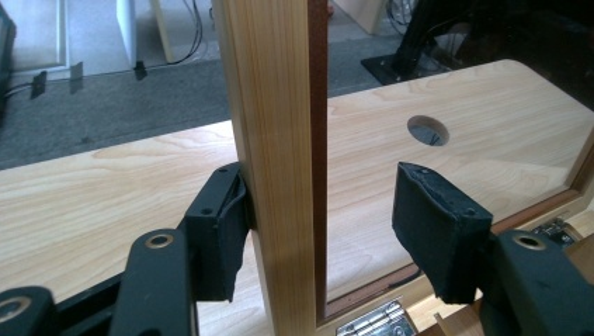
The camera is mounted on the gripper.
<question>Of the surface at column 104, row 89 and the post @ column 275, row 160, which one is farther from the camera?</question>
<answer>The surface at column 104, row 89.</answer>
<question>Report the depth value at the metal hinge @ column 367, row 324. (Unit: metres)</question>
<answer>0.146 metres.</answer>
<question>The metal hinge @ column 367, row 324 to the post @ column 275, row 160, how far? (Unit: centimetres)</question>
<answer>11.2 centimetres.</answer>
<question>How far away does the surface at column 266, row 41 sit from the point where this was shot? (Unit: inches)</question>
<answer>2.5 inches.</answer>
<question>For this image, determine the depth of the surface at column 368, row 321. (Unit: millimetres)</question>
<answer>147 millimetres.</answer>
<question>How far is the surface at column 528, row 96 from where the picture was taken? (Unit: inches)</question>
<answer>16.4 inches.</answer>
